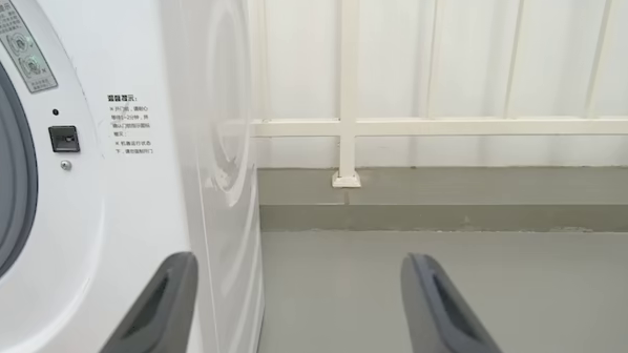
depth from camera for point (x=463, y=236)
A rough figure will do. approx. 1.10 meters
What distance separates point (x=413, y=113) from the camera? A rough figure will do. approx. 1.23 meters
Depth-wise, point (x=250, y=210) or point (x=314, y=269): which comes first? point (x=250, y=210)
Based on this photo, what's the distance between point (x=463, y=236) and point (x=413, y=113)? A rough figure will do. approx. 0.31 meters
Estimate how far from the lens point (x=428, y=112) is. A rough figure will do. approx. 1.19 meters
